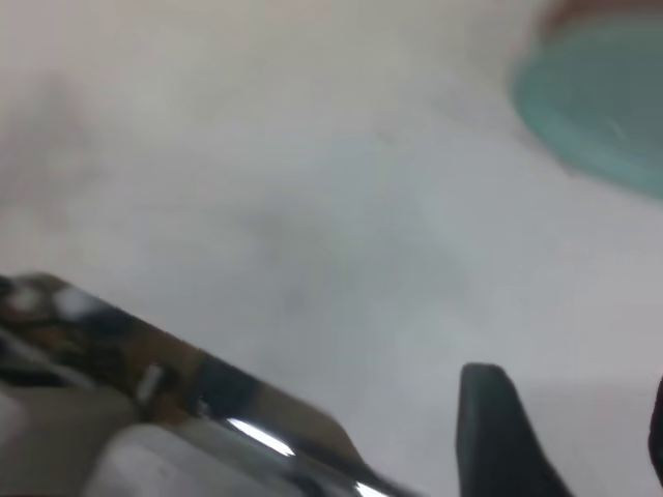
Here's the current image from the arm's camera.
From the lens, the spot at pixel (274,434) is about 51.2 centimetres away.
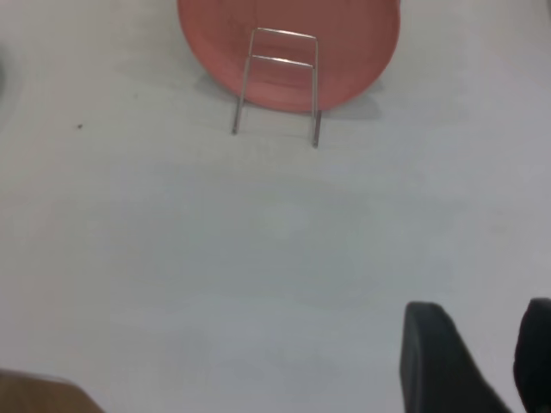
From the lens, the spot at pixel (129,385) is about 40.5 centimetres away.
